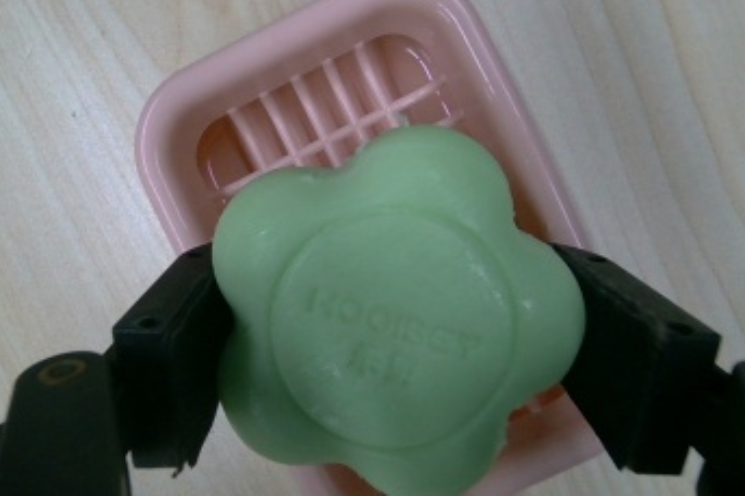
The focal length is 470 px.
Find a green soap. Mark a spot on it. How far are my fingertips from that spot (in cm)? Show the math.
Where the fingertips would meet: at (378, 263), depth ~ 11.2 cm
Green soap: at (408, 306), depth ~ 6.7 cm
Forward = object depth - fingertip depth = 6.7 - 11.2 = -4.5 cm
Right of the fingertips ~ 0.1 cm
Down from the fingertips ~ 0.4 cm
Straight-line distance = sqrt(forward**2 + right**2 + down**2) = sqrt((-4.5)**2 + 0.1**2 + 0.4**2) = 4.5 cm
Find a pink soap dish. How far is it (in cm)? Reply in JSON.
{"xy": [308, 89], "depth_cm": 12.3}
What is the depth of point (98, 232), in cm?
14.2
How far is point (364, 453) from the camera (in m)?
0.072
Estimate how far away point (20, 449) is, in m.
0.051
